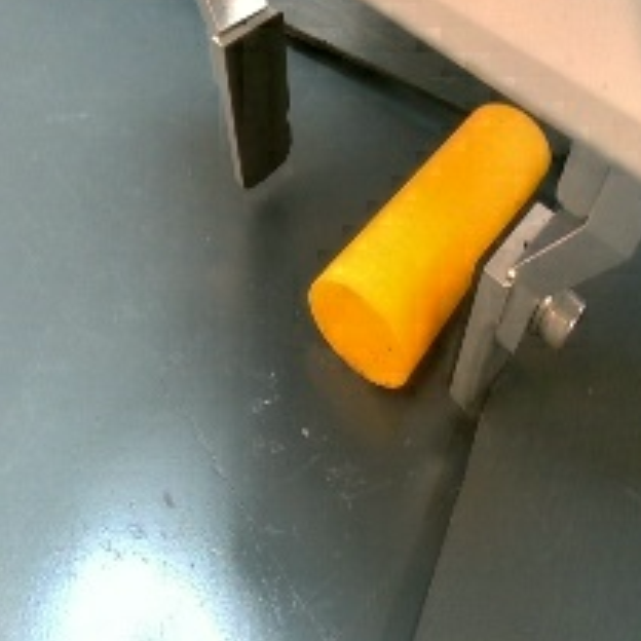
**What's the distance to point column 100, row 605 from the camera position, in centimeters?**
10.6cm

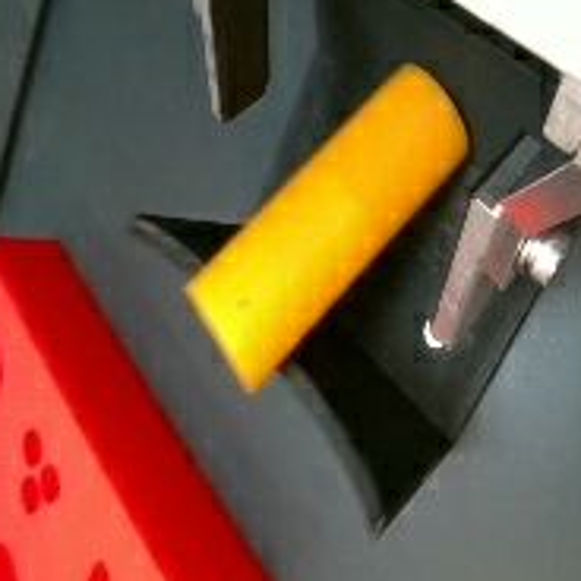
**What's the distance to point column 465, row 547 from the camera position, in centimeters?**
19.4cm

